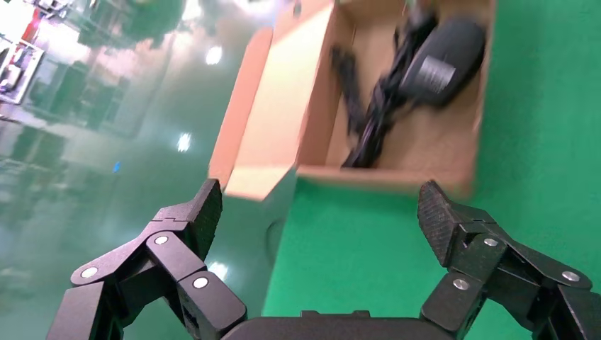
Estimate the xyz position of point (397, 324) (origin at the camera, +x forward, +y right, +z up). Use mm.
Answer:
(71, 22, -35)

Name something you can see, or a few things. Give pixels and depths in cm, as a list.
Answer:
- mouse [442, 64]: 26.5 cm
- box wall [397, 178]: 29.1 cm

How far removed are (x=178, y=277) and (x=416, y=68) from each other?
0.854 ft

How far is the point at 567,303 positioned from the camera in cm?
8.1

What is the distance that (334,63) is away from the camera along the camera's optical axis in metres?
0.38

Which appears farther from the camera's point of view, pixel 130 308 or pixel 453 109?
pixel 453 109

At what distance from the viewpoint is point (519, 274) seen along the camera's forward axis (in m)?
0.10

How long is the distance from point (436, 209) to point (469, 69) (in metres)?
0.19

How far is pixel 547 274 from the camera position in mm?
91

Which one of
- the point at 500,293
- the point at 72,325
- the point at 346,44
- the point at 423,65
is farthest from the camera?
the point at 346,44

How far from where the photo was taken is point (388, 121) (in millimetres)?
325

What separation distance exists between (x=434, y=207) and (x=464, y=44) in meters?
0.20

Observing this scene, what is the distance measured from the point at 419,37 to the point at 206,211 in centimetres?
27.4

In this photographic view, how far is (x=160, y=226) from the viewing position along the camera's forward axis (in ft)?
0.38

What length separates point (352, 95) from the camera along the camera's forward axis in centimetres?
36.2

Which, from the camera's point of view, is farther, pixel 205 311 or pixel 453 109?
pixel 453 109

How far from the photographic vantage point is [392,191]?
1.081 ft

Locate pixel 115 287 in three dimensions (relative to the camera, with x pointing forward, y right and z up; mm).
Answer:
(92, -56, -34)
